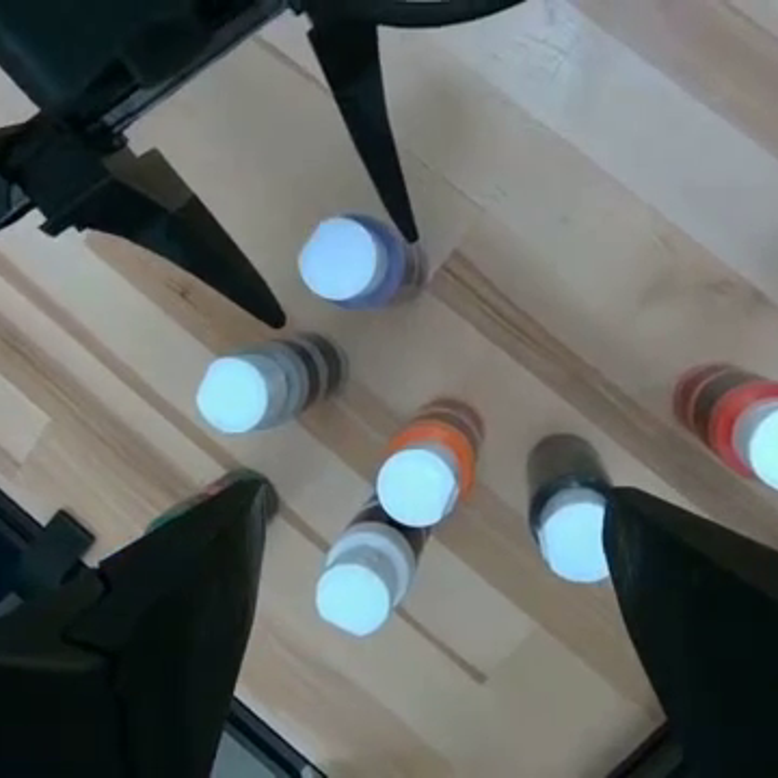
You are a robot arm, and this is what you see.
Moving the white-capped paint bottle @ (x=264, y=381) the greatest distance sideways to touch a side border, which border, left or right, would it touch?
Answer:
right
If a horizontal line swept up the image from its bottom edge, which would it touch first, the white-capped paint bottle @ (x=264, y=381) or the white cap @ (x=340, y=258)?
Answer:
the white-capped paint bottle
